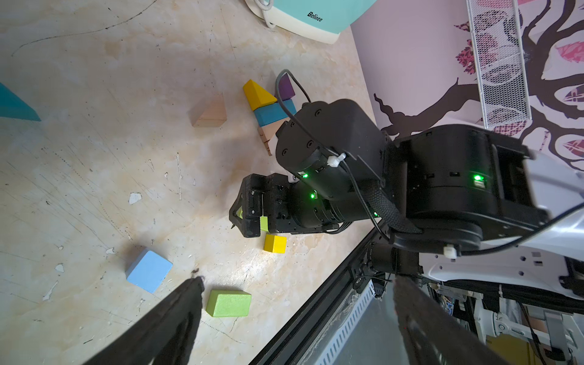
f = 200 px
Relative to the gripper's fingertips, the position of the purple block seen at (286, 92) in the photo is higher.
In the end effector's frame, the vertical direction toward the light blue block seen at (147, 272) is down.
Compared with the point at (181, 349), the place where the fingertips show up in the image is higher.
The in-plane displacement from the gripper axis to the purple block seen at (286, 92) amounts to 0.012 metres left and 0.044 metres up.
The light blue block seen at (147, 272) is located 0.193 metres from the end effector's fingertips.
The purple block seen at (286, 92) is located 0.354 metres from the end effector's fingertips.
